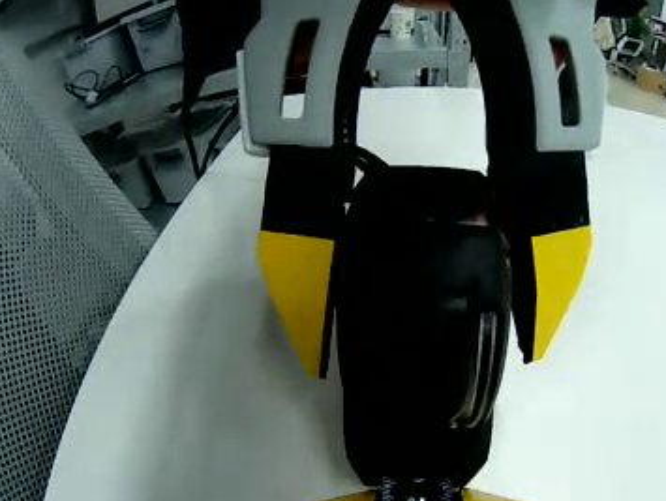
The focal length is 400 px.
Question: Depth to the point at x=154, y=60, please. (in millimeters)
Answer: 1148 mm

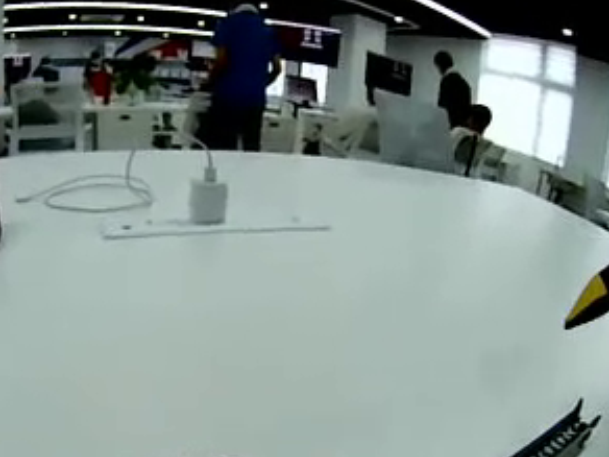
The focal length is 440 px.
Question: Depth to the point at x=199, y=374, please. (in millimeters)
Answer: 256 mm

